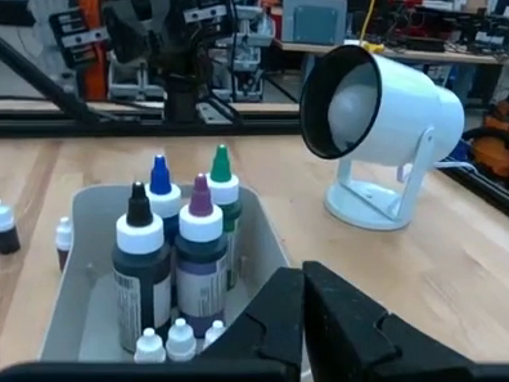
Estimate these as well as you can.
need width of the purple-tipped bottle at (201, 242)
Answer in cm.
Roughly 3.1 centimeters.
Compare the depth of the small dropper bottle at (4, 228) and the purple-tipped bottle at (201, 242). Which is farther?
The small dropper bottle.
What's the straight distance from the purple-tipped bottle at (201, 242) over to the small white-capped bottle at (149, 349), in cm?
Roughly 6.9 centimeters.
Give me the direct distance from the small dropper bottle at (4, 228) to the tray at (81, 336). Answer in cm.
Roughly 13.6 centimeters.
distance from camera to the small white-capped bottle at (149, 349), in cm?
Roughly 23.4 centimeters.
